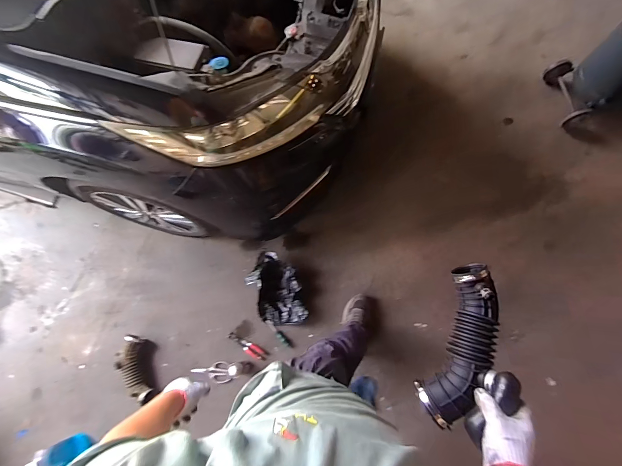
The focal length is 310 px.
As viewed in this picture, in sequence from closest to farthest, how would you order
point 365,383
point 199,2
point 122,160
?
point 122,160
point 199,2
point 365,383

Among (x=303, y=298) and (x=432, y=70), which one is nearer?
(x=303, y=298)

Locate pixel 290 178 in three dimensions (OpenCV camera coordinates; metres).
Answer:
(-0.099, -0.266, 1.481)

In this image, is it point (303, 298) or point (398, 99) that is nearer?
point (303, 298)

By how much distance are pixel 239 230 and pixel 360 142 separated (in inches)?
30.54

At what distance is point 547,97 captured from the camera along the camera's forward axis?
1774mm

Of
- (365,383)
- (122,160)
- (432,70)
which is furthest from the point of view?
(432,70)

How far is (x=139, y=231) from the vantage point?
1.654 meters

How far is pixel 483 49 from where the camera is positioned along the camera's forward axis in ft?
6.192

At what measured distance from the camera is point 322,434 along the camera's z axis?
28.1 cm

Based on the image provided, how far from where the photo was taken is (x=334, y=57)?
3.413 feet

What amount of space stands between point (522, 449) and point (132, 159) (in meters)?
1.300

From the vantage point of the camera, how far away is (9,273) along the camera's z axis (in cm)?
156.9

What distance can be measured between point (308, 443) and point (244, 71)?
96.1cm

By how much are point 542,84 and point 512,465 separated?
6.690 feet

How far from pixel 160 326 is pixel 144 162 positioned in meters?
0.951

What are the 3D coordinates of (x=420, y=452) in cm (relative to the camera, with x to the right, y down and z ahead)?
(49.7, 100.0, 139.4)

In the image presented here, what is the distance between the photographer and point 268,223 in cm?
147.0

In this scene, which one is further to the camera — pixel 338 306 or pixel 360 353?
pixel 338 306

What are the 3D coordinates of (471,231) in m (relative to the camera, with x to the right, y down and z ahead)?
(0.871, -0.009, 1.664)

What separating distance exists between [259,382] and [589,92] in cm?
214.3

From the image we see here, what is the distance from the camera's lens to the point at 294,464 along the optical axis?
0.241 meters

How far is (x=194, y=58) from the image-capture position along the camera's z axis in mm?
915
